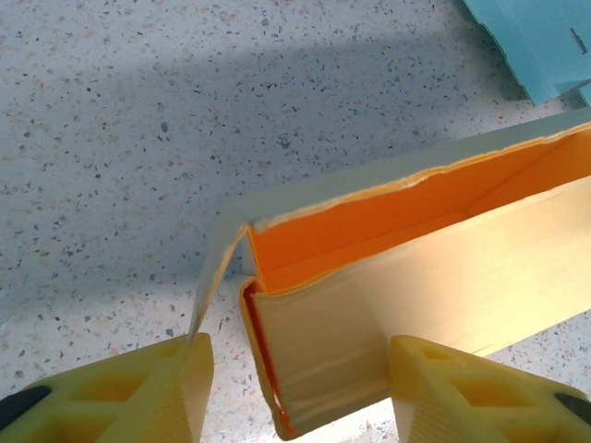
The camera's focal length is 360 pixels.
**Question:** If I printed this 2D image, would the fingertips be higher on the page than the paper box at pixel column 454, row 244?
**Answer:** No.

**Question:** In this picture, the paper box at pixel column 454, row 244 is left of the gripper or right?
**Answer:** Right.

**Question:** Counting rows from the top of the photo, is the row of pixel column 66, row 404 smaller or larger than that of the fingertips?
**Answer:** Larger.

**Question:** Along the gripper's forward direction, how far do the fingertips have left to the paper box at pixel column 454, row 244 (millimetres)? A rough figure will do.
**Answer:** ~20 millimeters.

